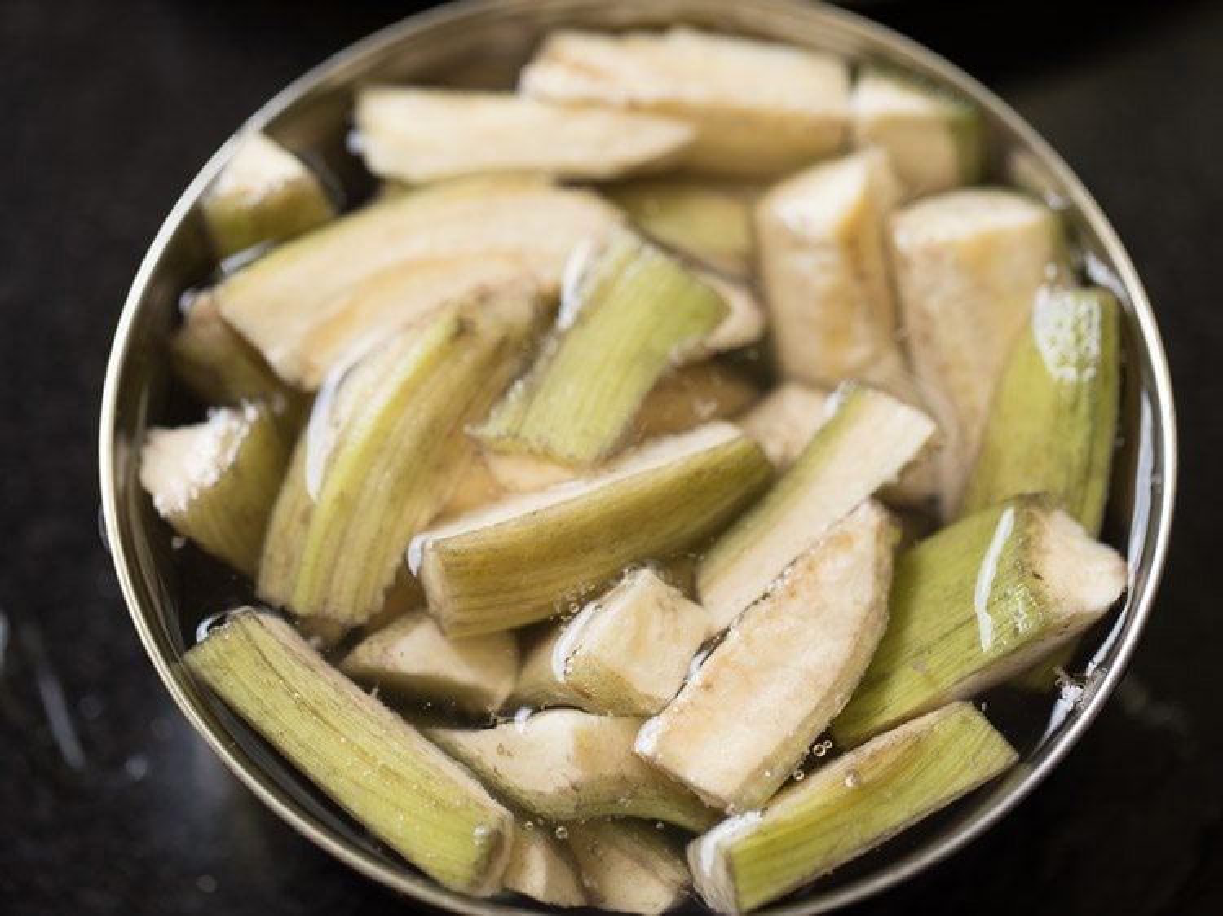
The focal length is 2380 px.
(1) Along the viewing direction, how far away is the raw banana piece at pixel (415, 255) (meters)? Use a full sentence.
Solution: The raw banana piece at pixel (415, 255) lies at roughly 0.337 m from the camera.
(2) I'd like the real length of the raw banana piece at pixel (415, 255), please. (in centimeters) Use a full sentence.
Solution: The longest visible dimension of the raw banana piece at pixel (415, 255) is 5.5 cm.
